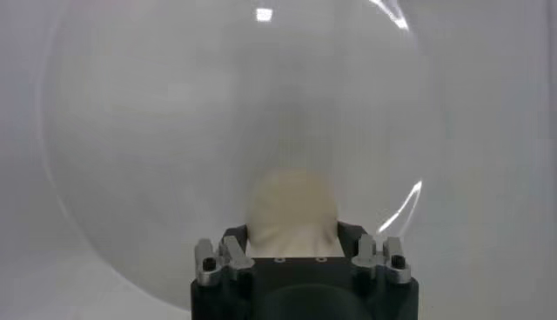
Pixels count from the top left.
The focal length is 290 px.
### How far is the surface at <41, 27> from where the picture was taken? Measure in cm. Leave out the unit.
20.7

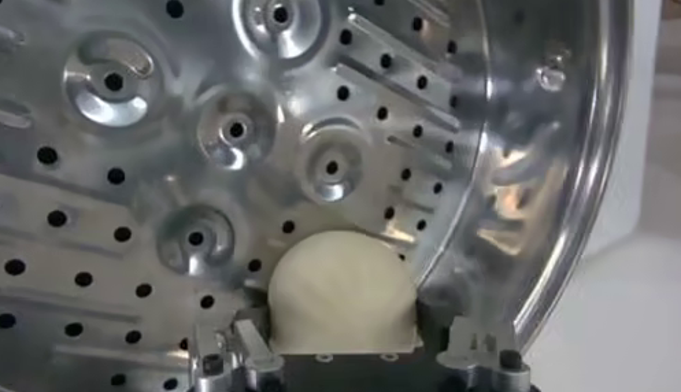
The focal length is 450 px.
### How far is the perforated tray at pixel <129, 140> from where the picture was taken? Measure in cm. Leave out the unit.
17.5

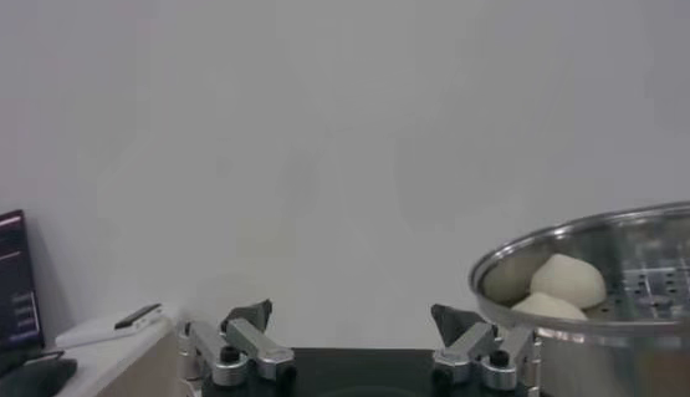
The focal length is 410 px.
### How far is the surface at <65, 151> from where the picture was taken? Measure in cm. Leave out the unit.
72.7

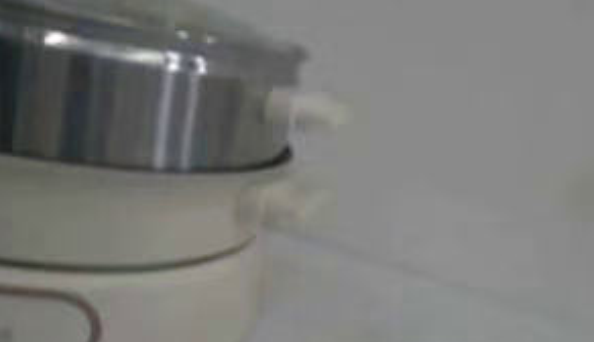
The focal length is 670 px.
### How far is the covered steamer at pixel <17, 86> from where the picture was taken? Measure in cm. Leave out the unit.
34.9

